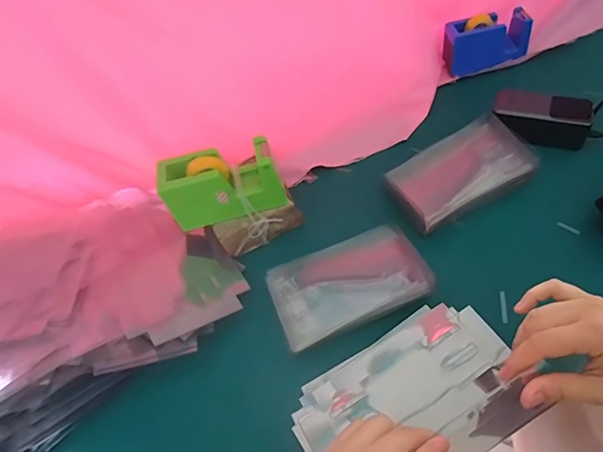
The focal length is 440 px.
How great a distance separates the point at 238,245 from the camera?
0.56 metres

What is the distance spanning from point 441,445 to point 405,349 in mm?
188

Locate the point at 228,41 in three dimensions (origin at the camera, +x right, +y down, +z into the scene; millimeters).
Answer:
(-83, -219, 547)

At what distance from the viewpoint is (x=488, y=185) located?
52.5 centimetres

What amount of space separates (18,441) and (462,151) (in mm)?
602

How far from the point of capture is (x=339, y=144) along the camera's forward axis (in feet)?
2.06

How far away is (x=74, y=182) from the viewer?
1.976ft

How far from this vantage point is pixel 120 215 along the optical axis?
0.61 m

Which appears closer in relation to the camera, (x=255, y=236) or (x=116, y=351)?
(x=116, y=351)

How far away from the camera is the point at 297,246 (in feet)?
1.89

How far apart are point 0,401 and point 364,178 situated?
46.5cm

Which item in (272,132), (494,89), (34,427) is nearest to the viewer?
(34,427)

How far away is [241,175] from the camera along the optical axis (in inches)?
21.28

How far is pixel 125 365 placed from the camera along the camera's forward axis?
1.566ft

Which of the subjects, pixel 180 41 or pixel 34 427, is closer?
pixel 34 427

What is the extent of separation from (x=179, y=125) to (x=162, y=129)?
21 millimetres

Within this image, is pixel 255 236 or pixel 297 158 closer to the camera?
pixel 255 236

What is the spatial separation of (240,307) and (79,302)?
16.4 centimetres

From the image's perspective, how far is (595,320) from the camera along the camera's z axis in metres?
0.26

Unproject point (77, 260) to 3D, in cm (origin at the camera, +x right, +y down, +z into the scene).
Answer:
(-25.3, 4.1, 54.3)

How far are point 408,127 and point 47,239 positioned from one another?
483mm

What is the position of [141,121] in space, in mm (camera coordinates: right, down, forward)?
(-186, -123, 559)

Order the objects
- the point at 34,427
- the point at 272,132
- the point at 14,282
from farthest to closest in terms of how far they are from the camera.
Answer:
1. the point at 272,132
2. the point at 14,282
3. the point at 34,427
